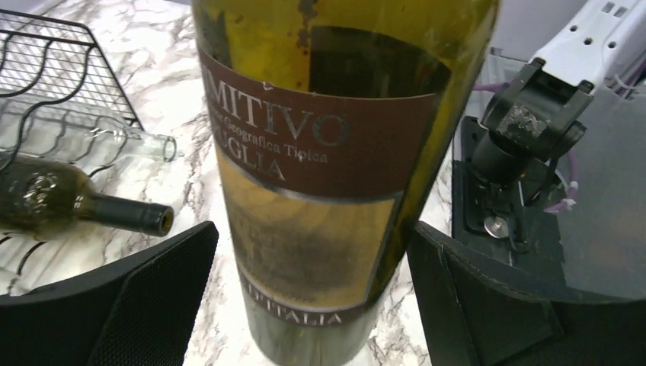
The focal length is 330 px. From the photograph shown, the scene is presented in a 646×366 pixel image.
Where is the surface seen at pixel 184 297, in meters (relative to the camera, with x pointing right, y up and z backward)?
(-0.050, -0.039, -0.115)

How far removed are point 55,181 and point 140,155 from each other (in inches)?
4.69

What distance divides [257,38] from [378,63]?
0.023m

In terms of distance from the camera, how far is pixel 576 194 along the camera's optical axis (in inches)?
16.85

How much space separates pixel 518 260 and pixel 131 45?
2.095ft

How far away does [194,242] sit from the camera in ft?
0.408

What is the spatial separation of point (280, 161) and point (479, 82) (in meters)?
0.575

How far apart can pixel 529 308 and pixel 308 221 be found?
0.052 metres

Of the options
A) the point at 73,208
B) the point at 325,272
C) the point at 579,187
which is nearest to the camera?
the point at 325,272

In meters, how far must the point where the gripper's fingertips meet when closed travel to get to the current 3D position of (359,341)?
0.057

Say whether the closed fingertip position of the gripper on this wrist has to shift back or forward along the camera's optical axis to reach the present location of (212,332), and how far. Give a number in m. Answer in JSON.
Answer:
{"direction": "forward", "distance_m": 0.147}

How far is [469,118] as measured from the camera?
488 mm

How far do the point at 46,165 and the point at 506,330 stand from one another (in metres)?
0.377

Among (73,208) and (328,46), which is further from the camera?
(73,208)

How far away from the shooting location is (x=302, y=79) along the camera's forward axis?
0.064 metres

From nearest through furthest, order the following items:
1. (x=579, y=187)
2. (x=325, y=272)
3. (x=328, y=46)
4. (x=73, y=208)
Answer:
(x=328, y=46), (x=325, y=272), (x=73, y=208), (x=579, y=187)

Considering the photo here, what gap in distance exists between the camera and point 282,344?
0.476ft

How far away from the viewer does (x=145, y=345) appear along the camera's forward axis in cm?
9.0

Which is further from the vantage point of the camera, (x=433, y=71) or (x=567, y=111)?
(x=567, y=111)

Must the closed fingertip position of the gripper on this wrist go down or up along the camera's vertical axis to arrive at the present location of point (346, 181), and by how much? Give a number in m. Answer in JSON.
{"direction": "up", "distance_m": 0.020}

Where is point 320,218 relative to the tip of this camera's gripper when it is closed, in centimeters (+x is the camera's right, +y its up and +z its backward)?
(0.6, 1.1, 6.2)

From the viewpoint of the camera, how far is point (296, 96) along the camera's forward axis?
0.066 meters

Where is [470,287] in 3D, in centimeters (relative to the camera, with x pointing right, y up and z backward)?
(3.8, -2.6, -8.5)

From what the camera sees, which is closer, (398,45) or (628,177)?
(398,45)

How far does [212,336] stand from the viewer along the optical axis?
294 mm

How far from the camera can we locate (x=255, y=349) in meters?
0.291

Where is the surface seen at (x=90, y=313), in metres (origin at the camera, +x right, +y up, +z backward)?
(-0.050, -0.026, -0.069)
